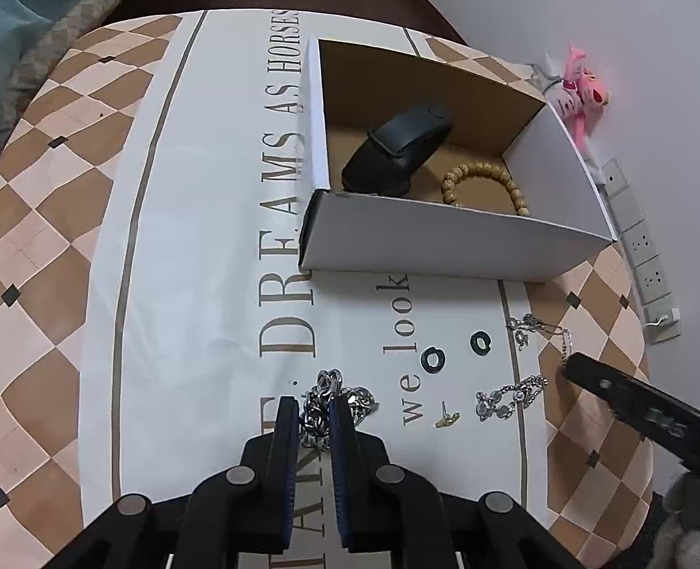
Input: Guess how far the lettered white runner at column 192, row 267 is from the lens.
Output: About 172 millimetres.
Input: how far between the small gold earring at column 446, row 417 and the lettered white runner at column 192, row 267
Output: I get 157 millimetres.
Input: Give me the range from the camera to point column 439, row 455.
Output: The camera is 167 millimetres from point column 439, row 455.
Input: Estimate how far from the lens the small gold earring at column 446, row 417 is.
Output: Maybe 176 millimetres.
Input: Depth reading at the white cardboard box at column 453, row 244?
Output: 168 millimetres, roughly.
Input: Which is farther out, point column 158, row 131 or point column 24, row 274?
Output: That's point column 158, row 131.
